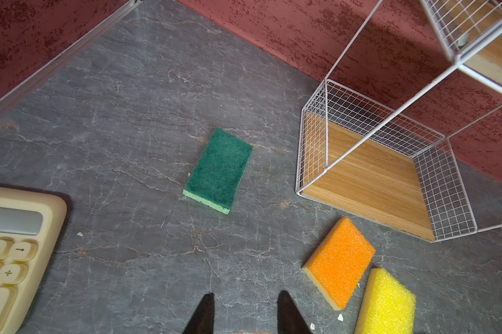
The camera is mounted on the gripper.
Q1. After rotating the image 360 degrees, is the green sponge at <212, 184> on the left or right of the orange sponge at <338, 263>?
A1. Left

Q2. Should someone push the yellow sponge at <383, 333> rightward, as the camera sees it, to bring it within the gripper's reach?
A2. No

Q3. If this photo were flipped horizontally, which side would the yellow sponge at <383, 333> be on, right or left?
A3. Left

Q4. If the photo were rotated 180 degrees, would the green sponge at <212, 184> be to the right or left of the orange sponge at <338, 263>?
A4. Right

